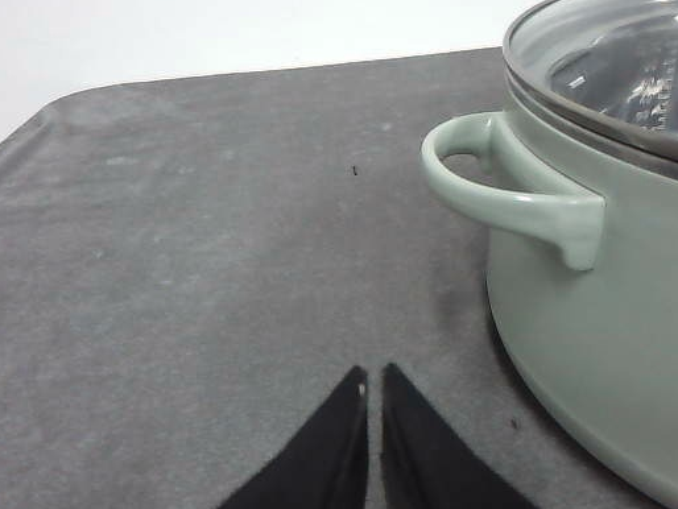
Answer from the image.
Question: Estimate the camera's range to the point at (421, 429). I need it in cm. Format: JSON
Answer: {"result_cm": 9.8}

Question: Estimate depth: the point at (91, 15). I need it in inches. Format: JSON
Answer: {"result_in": 27.6}

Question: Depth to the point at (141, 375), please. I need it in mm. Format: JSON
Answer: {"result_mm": 319}

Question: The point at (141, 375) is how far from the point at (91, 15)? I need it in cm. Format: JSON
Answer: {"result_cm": 53.9}

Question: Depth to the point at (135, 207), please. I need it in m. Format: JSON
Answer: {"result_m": 0.476}

